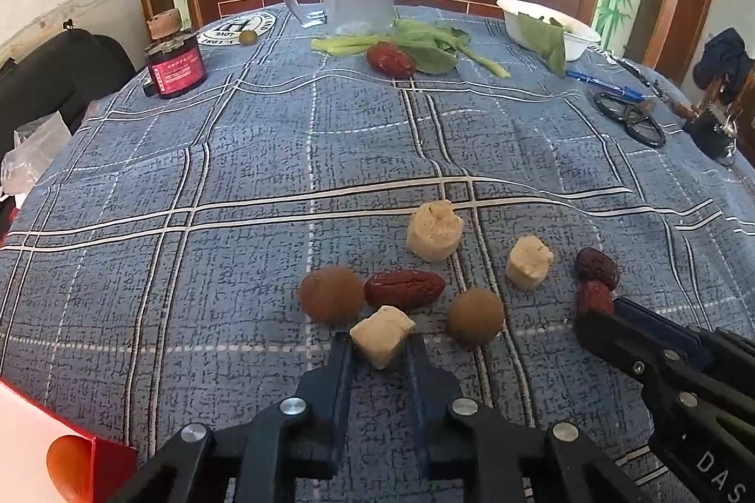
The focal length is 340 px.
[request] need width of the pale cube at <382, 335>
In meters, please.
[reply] 0.021 meters
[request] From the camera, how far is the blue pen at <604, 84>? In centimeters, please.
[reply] 29.7 centimeters
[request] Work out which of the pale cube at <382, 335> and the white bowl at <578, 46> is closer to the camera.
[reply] The pale cube
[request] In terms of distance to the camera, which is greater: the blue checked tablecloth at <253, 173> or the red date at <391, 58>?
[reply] The red date
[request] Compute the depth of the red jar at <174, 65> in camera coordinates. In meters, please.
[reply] 0.237 meters
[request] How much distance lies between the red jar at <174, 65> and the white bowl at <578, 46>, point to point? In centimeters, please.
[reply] 46.0 centimeters
